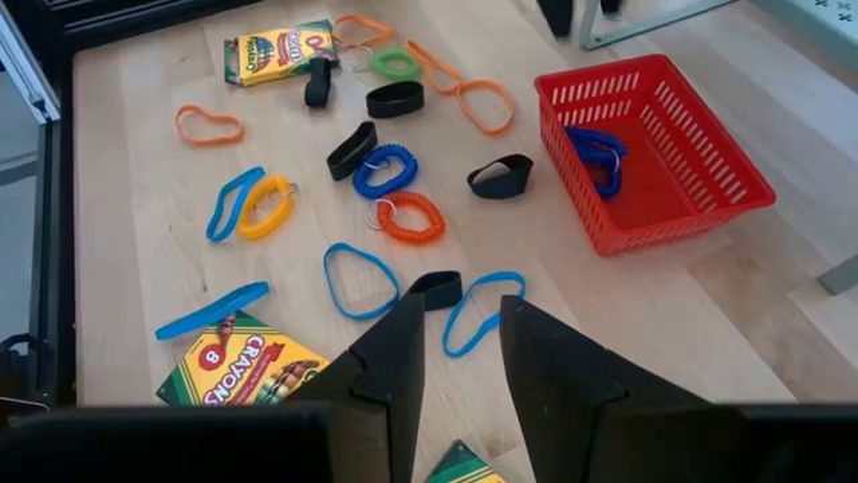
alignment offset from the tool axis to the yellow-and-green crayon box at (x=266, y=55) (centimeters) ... left by 17.7 / up by 7.6
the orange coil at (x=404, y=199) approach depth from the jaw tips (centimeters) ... 24.6
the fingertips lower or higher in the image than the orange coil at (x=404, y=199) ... lower
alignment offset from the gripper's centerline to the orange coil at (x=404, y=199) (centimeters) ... left by 2.9 / down by 3.8
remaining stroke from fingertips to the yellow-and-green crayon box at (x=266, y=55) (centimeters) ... 38.7
